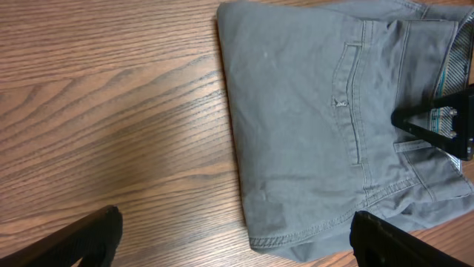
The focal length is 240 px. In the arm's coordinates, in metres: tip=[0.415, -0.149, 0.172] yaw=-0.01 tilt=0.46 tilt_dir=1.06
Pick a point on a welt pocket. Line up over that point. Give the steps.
Welt pocket: at (348, 64)
Going straight down, the gripper lands at: (200, 154)
Offset right in the image ≈ 0.173 m
Offset up in the image ≈ 0.106 m
Image right, in the arm's axes = (cos(yaw), sin(yaw)) = (cos(-0.01), sin(-0.01)) = (1.000, -0.010)
Image up, in the arm's axes = (-sin(yaw), cos(yaw)) = (0.010, 1.000)
Move = offset right · image right + offset up · image up = 0.173 · (1.000, -0.010) + 0.106 · (0.010, 1.000) = (0.174, 0.104) m
Target = tip + move = (0.415, -0.149) + (0.174, 0.104) = (0.589, -0.045) m
Length of the move = √(0.174² + 0.104²) = 0.203 m
Lined up already (within 0.02 m)? 0.203 ≥ 0.02, so no
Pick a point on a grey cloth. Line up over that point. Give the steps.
Grey cloth: at (333, 63)
Going straight down, the gripper lands at: (200, 154)
Offset right in the image ≈ 0.153 m
Offset up in the image ≈ 0.106 m
Image right, in the arm's axes = (cos(yaw), sin(yaw)) = (cos(-0.01), sin(-0.01)) = (1.000, -0.010)
Image up, in the arm's axes = (-sin(yaw), cos(yaw)) = (0.010, 1.000)
Move = offset right · image right + offset up · image up = 0.153 · (1.000, -0.010) + 0.106 · (0.010, 1.000) = (0.154, 0.104) m
Target = tip + move = (0.415, -0.149) + (0.154, 0.104) = (0.569, -0.045) m
Length of the move = √(0.154² + 0.104²) = 0.186 m
Lined up already (within 0.02 m)? 0.186 ≥ 0.02, so no
